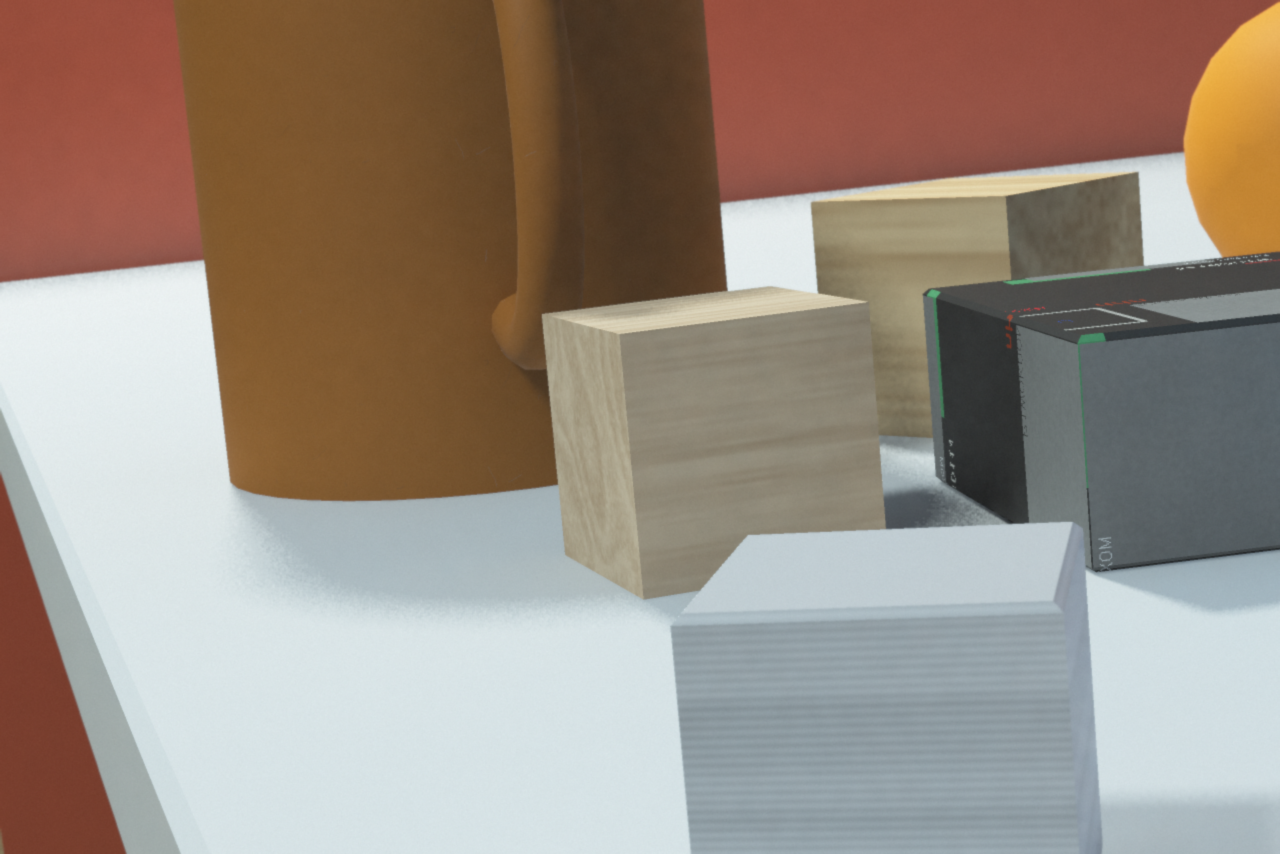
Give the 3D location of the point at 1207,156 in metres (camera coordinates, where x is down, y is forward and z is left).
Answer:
(-0.056, 0.500, -0.118)

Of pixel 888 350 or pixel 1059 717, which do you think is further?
pixel 888 350

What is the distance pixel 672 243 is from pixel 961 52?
710 mm

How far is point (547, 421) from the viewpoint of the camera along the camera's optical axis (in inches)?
15.23

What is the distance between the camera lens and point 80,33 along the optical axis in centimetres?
96.5

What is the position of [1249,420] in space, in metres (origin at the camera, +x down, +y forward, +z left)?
(-0.001, 0.293, -0.075)

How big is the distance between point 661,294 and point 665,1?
0.159 feet

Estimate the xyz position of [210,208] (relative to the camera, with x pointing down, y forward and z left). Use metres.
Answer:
(-0.037, 0.404, 0.072)

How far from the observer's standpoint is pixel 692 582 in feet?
0.994

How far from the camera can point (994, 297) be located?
337 mm

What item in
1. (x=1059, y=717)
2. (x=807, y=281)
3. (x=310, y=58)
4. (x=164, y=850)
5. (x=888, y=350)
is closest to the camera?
(x=1059, y=717)

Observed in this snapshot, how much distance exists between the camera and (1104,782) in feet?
0.700

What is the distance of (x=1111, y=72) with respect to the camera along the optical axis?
110.4 centimetres

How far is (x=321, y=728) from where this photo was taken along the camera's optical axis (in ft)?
0.836

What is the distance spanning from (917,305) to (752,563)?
0.714ft

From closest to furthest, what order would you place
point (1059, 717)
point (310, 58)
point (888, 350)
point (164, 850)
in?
point (1059, 717) → point (164, 850) → point (310, 58) → point (888, 350)

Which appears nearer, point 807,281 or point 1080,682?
point 1080,682

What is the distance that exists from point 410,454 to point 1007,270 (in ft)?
0.329

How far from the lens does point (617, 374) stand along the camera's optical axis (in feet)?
0.981

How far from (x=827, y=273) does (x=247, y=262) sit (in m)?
0.098

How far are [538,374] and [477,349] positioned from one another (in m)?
0.011

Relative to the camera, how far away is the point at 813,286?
66.5 centimetres
